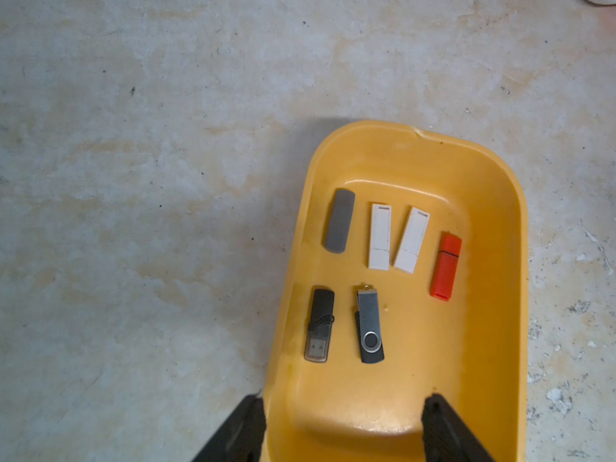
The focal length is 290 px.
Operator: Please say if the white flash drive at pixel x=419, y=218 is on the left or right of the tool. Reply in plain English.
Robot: To reach the white flash drive at pixel x=419, y=218, the hand has to go right.
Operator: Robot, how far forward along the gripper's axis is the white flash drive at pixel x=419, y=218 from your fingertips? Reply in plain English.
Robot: Depth-wise, along the approach, the white flash drive at pixel x=419, y=218 lies in front of the fingers by 7.3 in.
